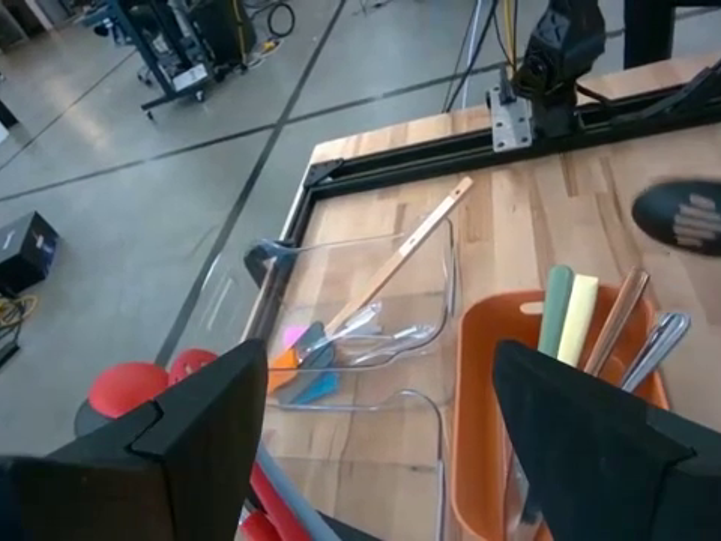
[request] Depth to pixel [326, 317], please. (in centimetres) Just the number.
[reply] 59.4
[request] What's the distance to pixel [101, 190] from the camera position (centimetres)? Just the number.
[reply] 349.1
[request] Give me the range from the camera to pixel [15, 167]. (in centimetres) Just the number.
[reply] 464.3
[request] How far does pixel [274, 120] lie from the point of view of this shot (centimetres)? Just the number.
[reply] 333.1
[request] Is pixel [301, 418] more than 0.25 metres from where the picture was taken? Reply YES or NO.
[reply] YES.
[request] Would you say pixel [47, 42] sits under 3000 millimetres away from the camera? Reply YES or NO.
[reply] NO.
